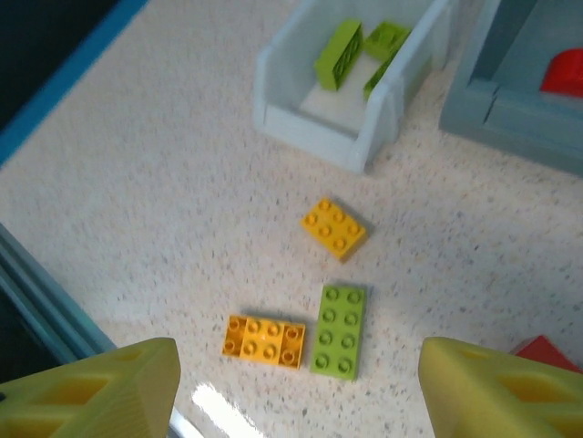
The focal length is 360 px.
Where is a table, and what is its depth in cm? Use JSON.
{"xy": [164, 210], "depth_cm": 36.8}
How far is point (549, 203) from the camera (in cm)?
26.7
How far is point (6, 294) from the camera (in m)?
0.381
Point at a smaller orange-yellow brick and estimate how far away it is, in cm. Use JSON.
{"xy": [333, 227], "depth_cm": 28.7}
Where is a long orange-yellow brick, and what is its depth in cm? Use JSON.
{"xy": [265, 339], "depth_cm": 26.9}
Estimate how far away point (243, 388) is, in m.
0.279
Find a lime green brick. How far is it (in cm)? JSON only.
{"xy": [339, 330], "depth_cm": 25.6}
